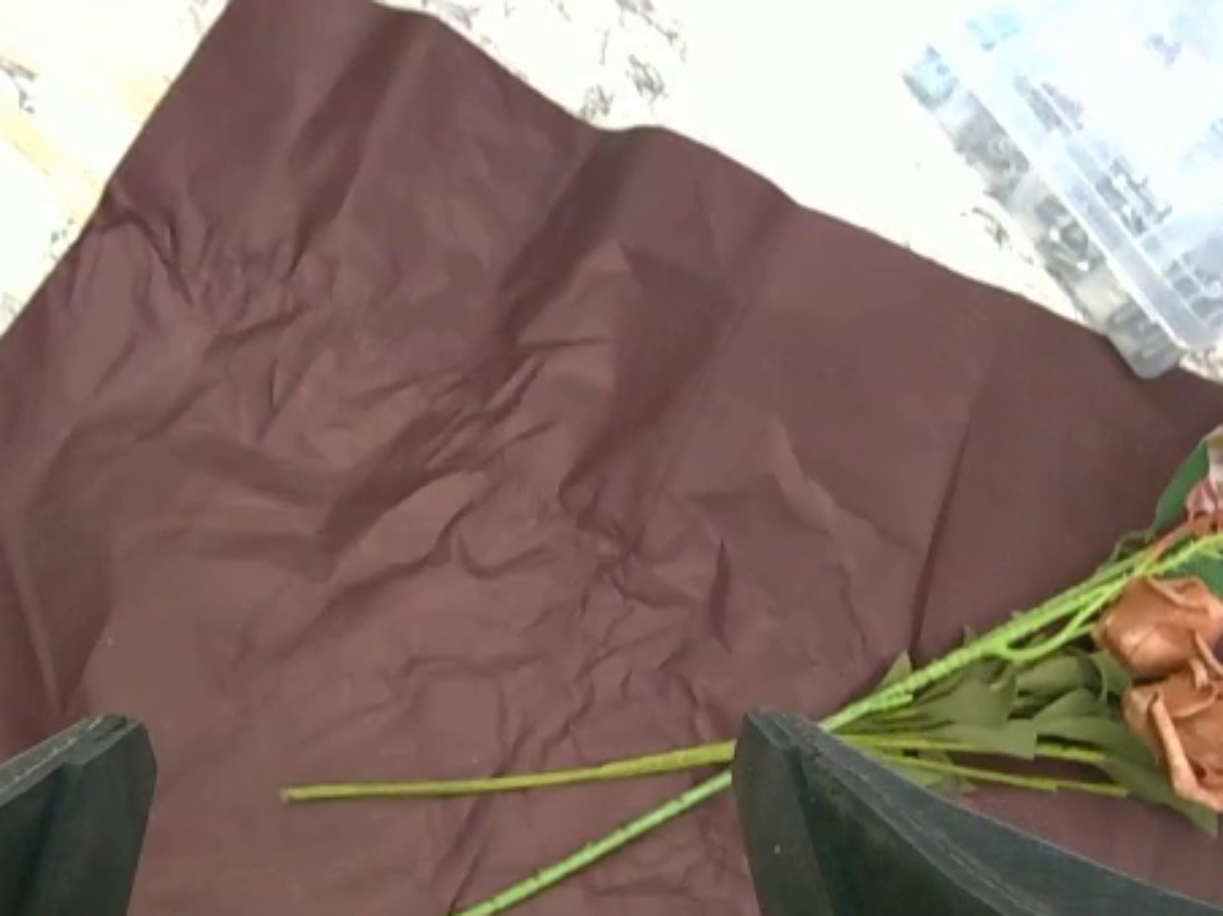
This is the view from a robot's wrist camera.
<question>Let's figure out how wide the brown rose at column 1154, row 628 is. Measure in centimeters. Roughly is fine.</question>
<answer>My estimate is 4 cm.</answer>
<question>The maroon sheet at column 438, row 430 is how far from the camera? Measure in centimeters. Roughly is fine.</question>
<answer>Maybe 43 cm.</answer>
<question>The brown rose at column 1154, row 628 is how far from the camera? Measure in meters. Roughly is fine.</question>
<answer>Roughly 0.37 m.</answer>
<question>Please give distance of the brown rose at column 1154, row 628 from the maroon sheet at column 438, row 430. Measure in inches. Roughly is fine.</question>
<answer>About 11 in apart.</answer>
